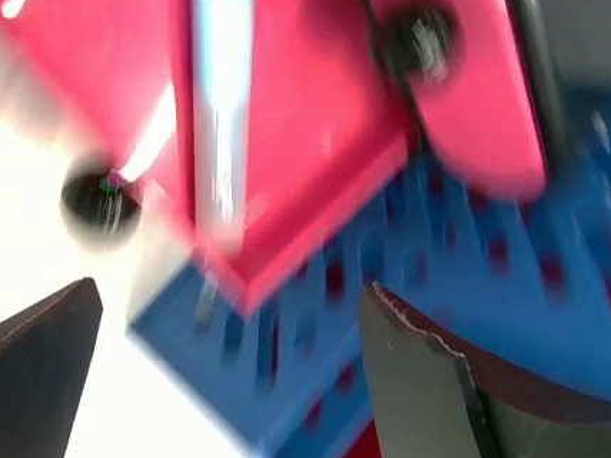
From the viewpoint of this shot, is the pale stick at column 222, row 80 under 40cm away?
Yes
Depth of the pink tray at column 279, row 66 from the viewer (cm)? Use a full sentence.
Seen from the camera, the pink tray at column 279, row 66 lies at a depth of 25.8cm.
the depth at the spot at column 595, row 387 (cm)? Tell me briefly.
The depth of the spot at column 595, row 387 is 20.3cm.
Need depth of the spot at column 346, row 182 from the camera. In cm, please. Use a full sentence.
The distance from the camera to the spot at column 346, row 182 is 27.9cm.
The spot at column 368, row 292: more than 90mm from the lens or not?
Yes
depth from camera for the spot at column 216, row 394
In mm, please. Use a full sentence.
The camera is separated from the spot at column 216, row 394 by 273mm.
